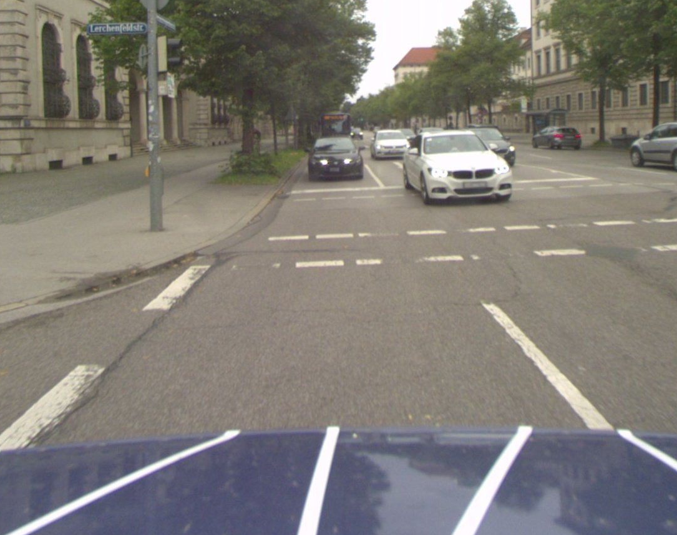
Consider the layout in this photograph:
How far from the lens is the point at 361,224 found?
10186 millimetres

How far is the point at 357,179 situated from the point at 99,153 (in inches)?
598

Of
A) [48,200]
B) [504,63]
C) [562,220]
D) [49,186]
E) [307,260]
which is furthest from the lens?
[504,63]

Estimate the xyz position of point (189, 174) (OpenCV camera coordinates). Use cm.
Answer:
(-567, -350, 2122)

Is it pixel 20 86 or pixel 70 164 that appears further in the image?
pixel 70 164

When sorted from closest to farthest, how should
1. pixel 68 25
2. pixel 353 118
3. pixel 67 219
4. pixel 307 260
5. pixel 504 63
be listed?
1. pixel 307 260
2. pixel 67 219
3. pixel 68 25
4. pixel 353 118
5. pixel 504 63

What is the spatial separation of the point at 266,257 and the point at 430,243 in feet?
7.70

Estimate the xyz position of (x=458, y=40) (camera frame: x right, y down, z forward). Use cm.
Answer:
(1430, -2674, 6364)

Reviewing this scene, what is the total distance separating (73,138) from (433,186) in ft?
62.3

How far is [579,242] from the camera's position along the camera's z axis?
786cm

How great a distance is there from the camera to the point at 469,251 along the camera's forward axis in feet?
25.2

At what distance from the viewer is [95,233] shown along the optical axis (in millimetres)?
10033

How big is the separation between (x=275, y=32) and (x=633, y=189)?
455 inches

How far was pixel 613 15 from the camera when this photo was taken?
2576cm

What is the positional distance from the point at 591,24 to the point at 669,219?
24064 millimetres

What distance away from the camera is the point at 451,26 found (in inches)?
2493

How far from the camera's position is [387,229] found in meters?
9.63

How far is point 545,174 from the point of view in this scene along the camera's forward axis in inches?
672

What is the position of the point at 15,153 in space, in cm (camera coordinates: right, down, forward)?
(-1194, -419, 2038)

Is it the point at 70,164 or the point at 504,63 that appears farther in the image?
the point at 504,63

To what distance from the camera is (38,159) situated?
21549 millimetres

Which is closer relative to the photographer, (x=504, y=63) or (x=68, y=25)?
(x=68, y=25)

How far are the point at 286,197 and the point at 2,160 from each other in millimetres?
12395
